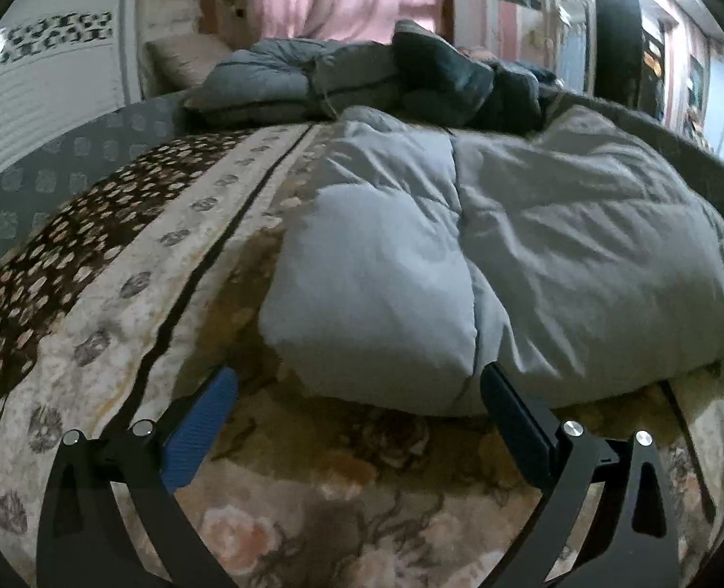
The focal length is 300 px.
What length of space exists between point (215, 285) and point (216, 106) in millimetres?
1058

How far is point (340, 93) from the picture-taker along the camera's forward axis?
879 mm

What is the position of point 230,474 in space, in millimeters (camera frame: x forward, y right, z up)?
(124, -69, -96)

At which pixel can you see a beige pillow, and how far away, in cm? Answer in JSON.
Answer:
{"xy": [183, 58], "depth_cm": 101.3}

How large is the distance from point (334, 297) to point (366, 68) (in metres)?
1.081

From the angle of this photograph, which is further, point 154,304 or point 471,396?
point 154,304

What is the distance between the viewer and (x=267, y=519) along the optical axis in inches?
4.24

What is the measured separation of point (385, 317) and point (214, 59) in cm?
198.7

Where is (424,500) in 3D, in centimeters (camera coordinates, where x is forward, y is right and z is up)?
(11.7, 3.1, -10.1)

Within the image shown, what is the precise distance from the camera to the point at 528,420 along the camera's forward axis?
0.073 metres

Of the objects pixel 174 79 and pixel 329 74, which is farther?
pixel 174 79

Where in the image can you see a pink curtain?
[347,6]

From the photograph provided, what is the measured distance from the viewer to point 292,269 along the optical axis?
0.134m

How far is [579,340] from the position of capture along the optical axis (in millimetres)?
118

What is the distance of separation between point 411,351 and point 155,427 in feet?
0.320

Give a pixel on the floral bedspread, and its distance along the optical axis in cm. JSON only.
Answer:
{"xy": [308, 496], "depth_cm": 11.9}

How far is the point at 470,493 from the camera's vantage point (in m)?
0.117

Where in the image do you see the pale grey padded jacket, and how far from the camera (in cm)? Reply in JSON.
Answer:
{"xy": [501, 275], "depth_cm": 14.1}

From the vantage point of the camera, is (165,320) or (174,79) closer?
(165,320)

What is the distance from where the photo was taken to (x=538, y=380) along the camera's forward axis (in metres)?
0.119

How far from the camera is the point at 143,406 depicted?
154 mm

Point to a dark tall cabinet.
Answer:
[620, 40]
